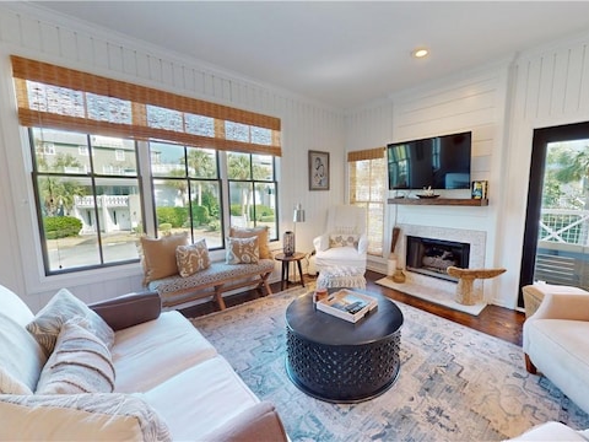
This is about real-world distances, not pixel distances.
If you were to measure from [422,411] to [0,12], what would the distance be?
4083mm

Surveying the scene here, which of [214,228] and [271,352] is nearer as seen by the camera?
[271,352]

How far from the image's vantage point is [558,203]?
2.34 m

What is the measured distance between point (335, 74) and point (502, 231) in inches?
106

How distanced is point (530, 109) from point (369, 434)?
324 cm

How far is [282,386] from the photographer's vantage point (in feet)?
6.09

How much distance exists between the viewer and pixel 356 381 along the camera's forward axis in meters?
1.65

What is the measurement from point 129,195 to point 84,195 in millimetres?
342

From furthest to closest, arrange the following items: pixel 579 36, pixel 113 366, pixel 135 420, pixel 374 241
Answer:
pixel 374 241, pixel 579 36, pixel 113 366, pixel 135 420

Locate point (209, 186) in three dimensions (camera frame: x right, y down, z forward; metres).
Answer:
(-0.99, -0.43, 3.45)

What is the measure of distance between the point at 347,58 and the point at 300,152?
154 cm

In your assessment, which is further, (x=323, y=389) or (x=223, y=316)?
(x=223, y=316)

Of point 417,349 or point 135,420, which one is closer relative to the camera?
point 135,420

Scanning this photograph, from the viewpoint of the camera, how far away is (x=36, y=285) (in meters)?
2.65

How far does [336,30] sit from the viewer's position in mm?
2297

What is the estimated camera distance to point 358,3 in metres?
1.95

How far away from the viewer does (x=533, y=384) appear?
5.18ft

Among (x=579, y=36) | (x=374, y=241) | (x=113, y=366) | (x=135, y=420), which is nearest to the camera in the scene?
(x=135, y=420)

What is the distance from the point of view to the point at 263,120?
3.60 meters

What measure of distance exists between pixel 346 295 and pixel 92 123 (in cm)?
273

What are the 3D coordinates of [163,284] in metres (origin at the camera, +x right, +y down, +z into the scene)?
(-1.19, 0.60, 2.75)

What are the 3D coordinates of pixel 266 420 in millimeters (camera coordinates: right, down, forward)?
(-76, 641, 879)

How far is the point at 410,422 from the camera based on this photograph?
4.75 feet
